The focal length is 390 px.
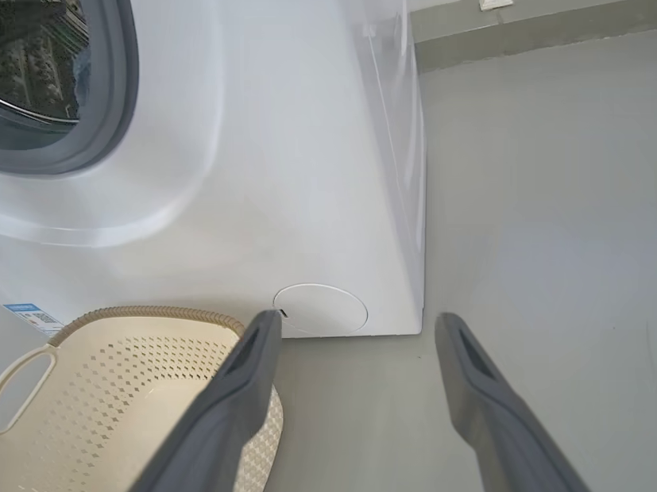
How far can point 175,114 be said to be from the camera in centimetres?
28.9

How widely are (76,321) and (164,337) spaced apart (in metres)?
0.105

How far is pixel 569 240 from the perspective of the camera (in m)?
0.471

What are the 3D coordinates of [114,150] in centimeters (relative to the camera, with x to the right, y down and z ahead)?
(-17.6, -7.8, 32.9)

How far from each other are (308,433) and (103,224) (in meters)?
0.295

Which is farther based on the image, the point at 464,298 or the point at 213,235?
the point at 464,298

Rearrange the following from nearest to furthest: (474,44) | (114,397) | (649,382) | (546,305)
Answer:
(649,382) < (546,305) < (114,397) < (474,44)

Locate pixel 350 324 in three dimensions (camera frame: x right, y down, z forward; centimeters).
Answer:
(2.4, 8.6, 42.1)

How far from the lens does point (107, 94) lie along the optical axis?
0.285 meters

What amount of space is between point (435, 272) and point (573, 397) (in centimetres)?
20.5

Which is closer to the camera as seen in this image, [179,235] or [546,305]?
[179,235]

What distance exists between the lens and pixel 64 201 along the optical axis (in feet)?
1.244

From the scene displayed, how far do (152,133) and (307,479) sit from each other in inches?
13.35

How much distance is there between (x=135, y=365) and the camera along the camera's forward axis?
490 mm

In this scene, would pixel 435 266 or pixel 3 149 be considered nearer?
pixel 3 149

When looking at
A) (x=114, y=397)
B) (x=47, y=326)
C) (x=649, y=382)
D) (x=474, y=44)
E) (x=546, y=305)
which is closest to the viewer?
(x=649, y=382)

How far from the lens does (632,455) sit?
302 mm

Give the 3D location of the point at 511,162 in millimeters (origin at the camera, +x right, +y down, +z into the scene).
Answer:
(289, -132, 610)

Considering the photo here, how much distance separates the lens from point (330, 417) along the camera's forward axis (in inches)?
16.04

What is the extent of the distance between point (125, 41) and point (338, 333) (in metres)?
0.326

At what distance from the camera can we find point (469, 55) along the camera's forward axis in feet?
2.761

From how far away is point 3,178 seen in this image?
37.2cm

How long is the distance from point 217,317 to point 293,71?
241 mm
